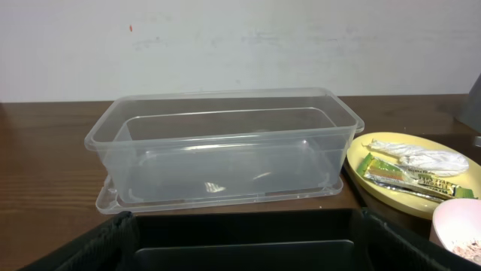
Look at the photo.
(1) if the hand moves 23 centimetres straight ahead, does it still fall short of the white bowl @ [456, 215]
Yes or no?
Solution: no
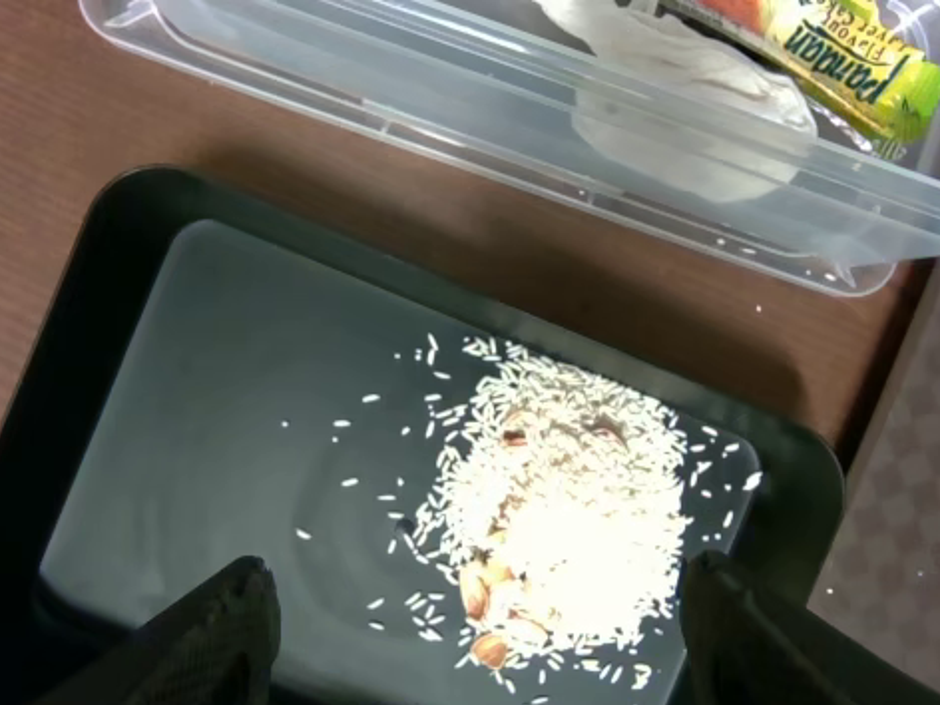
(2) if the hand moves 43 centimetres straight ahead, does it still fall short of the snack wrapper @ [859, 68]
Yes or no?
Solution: no
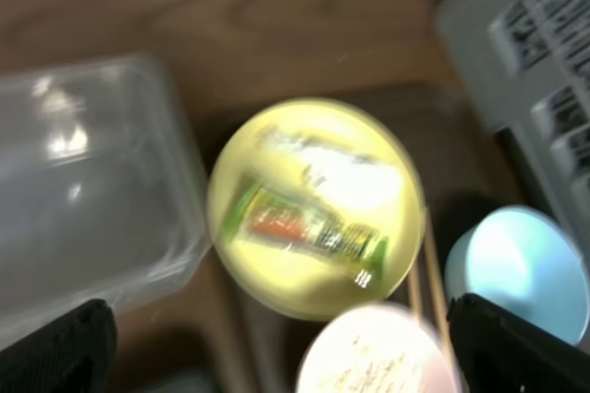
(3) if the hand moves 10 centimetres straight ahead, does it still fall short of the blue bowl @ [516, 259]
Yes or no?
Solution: yes
